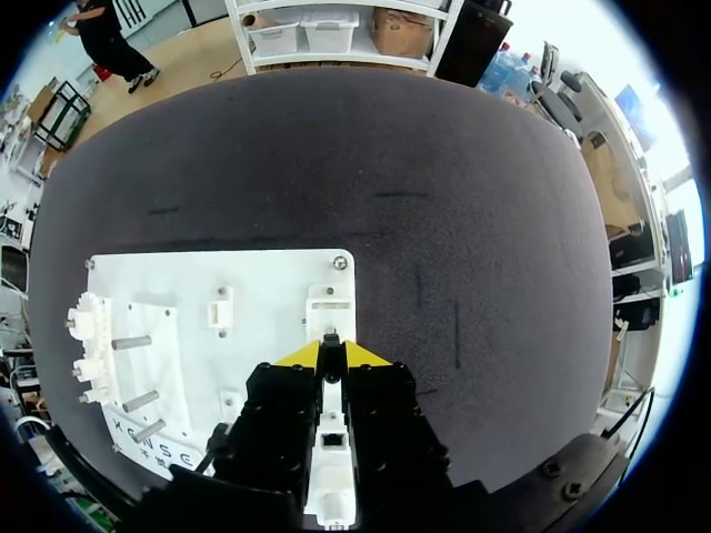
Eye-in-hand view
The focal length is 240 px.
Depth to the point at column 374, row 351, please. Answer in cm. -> It's about 16 centimeters away.
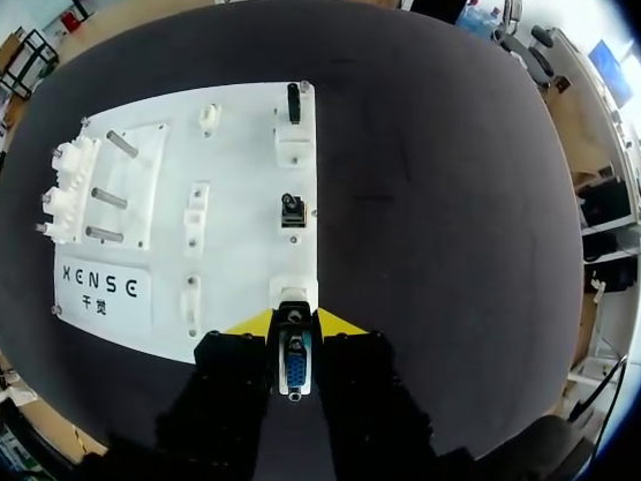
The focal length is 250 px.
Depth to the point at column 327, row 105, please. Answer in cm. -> It's about 20 centimeters away.
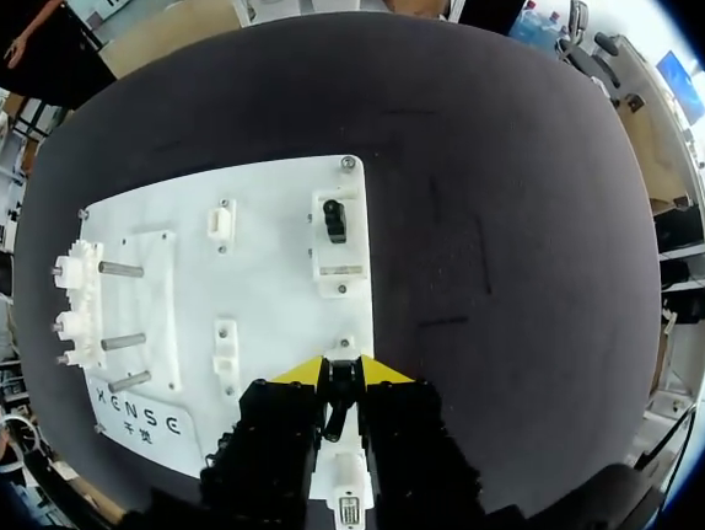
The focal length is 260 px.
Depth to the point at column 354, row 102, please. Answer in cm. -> It's about 18 centimeters away.
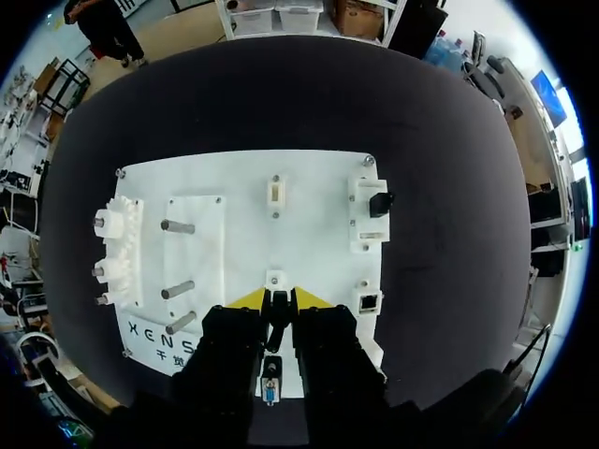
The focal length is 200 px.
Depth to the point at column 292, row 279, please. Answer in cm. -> It's about 16 centimeters away.
